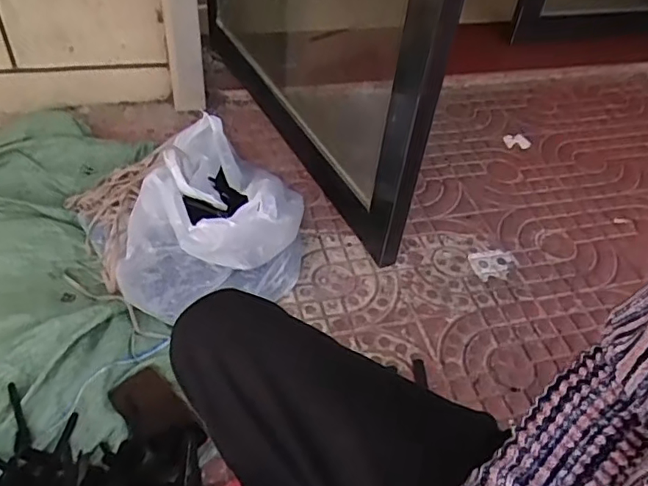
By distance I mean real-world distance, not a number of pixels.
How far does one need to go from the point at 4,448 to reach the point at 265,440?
544 mm

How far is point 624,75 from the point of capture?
204.2cm

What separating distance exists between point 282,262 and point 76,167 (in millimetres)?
511

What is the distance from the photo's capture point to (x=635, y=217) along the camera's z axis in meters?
1.406

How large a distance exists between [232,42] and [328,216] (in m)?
0.555

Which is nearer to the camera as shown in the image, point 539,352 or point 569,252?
point 539,352

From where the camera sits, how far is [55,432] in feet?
2.627

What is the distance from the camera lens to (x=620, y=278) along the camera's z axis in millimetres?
1204

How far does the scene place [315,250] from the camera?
1141 millimetres

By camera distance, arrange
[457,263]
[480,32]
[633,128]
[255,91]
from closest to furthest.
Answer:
[457,263] < [255,91] < [633,128] < [480,32]

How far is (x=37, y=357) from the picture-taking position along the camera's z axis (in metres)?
0.869

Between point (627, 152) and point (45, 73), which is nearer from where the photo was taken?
point (45, 73)

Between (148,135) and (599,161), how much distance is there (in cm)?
125.4

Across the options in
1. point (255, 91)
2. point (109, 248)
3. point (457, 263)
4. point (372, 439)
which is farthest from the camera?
point (255, 91)

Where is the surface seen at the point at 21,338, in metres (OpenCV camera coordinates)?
(-0.482, 0.152, 0.874)

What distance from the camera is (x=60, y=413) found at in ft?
2.672

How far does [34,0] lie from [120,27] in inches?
6.82

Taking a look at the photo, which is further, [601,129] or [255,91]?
[601,129]

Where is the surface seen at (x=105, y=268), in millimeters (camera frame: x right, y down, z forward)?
(-389, 45, 977)

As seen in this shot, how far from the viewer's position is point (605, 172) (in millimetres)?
1545

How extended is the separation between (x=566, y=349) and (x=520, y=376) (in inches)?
5.19

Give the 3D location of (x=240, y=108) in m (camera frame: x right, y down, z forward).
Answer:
(-0.220, -0.355, 1.445)

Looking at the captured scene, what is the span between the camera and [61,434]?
2.619ft
